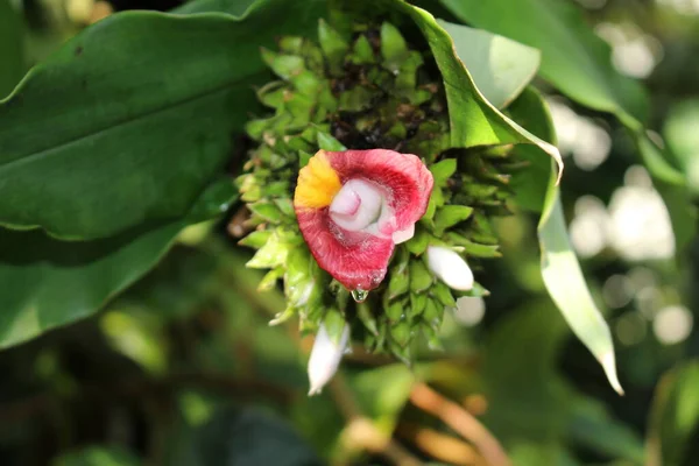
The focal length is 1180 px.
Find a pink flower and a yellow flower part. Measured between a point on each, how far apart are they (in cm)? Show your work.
Pink flower: at (360, 210), depth: about 30.4 cm
Yellow flower part: at (316, 183), depth: about 30.0 cm
Difference across the image: about 1.3 cm
Depth difference = 30.4 - 30.0 = 0.4 cm
Total distance = sqrt(difference across the image^2 + depth difference^2) = sqrt(1.3^2 + 0.4^2) = 1.4 cm
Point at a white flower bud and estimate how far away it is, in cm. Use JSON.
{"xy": [325, 358], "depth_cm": 33.9}
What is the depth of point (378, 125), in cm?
34.2
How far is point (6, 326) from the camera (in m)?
0.391
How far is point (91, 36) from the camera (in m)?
0.329
